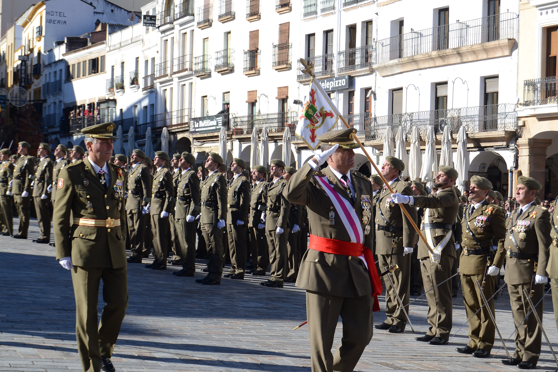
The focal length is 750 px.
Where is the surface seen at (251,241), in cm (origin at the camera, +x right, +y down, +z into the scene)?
(-55, 113, 1520)

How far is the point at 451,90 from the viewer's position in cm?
2961

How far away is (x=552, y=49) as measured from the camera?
2584cm

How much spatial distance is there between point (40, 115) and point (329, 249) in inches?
2388

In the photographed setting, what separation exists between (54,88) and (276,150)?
32.1 m

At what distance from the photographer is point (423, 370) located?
280 inches

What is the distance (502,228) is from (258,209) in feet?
22.3

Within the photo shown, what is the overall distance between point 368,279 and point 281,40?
33.7 meters

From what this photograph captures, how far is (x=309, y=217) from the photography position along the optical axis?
5.99 meters

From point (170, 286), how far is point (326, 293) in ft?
20.6

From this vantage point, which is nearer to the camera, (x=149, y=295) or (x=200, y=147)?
(x=149, y=295)

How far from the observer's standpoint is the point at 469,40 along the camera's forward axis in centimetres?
2853

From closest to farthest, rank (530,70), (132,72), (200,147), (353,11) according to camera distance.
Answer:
1. (530,70)
2. (353,11)
3. (200,147)
4. (132,72)

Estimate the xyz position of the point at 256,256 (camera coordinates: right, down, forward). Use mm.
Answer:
(-440, 1417, 14945)

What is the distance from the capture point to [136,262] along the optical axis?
14.6m

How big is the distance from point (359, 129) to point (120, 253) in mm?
28736

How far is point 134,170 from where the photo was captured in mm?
14570

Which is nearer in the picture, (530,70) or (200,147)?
(530,70)

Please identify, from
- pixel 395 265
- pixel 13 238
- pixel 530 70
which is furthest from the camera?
pixel 530 70

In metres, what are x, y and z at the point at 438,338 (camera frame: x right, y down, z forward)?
(1.84, 1.76, 8.65)

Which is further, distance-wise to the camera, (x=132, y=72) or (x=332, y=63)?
(x=132, y=72)

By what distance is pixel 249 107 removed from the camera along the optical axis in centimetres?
4088

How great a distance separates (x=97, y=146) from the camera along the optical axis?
254 inches
